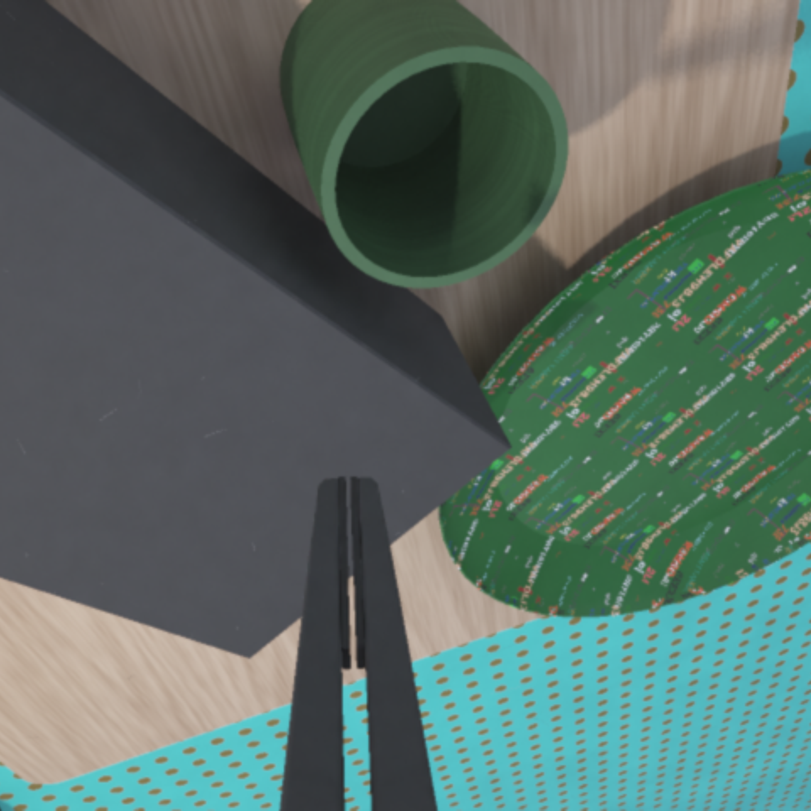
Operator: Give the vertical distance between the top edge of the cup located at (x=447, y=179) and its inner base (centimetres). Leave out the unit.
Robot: 5.9
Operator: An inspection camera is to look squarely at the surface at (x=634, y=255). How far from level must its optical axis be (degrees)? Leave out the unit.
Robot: 60
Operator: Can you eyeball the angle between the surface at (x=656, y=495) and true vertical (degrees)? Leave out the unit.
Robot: 90
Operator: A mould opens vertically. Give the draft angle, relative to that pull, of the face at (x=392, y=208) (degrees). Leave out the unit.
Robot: 1
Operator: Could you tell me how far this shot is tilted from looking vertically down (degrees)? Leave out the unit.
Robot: 45
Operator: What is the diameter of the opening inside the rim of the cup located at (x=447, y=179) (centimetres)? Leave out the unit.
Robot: 5.3
